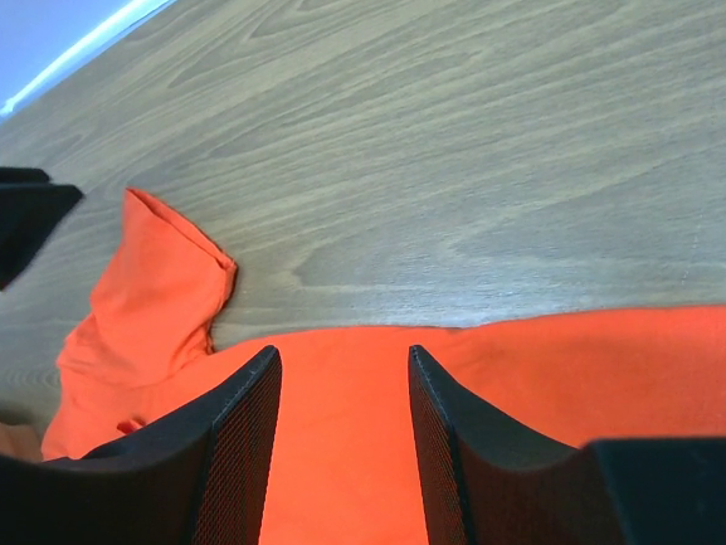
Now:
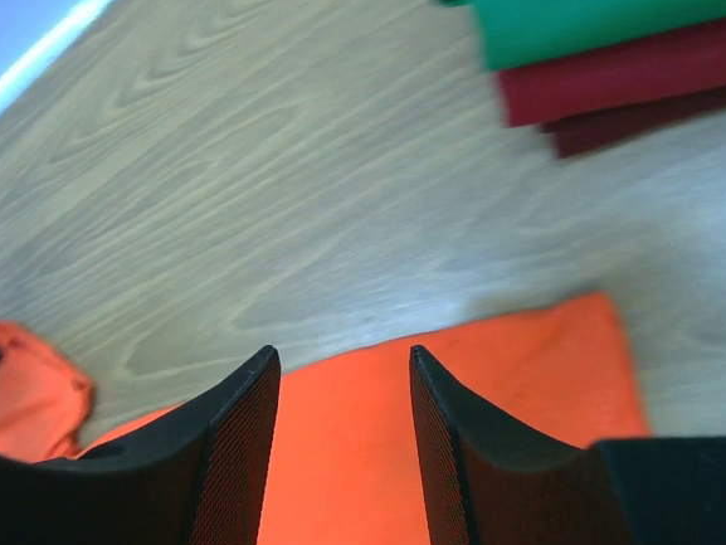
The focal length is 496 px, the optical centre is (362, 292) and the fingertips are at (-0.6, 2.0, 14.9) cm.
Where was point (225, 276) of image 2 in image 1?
[457, 191]
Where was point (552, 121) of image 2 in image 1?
out of view
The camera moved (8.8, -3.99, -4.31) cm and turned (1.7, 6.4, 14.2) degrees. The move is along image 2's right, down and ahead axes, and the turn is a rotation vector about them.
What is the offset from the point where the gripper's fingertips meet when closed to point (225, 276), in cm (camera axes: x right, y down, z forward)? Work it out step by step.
Match in image 1: (457, 191)
Lens distortion: small
With the camera's turn undone = (457, 191) rotated by (-1.7, -6.4, -14.2) degrees = (375, 194)
Shift in x = 375 - 225 = 150 px
Pixels from centre = 375 - 362 = 13 px
Depth = (focal length · move right - pixels from centre · move ahead) / shift = (496 · 8.8 - 13 · (-4.31)) / 150 = (4364.8 - (-56.03)) / 150 = 4420.83 / 150 = 29.5 cm
Right of the camera = (x - centre x) · depth / focal length = (225 - 362) · 29.5 / 496 = -8.1 cm
Down from the camera = (y - centre y) · depth / focal length = (276 - 292) · 29.5 / 496 = -1.0 cm
Offset = (right, down, depth) - fingertips = (-8.1, -1.0, 29.5) - (-0.6, 2.0, 14.9) = (-7.5, -3.0, 14.6) cm
Would closing now pinch that exact spot? no
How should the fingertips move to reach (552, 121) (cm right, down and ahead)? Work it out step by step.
Match in image 1: out of view, so can't triangulate
Depth by eye ≈ 17.3 cm
Right of the camera = (x - centre x) · depth / focal length = (552 - 362) · 17.3 / 496 = 6.6 cm
Down from the camera = (y - centre y) · depth / focal length = (121 - 292) · 17.3 / 496 = -6.0 cm
Offset = (right, down, depth) - fingertips = (6.6, -6.0, 17.3) - (-0.6, 2.0, 14.9) = (7.2, -8.0, 2.4) cm
Would closing now pinch that exact spot? no
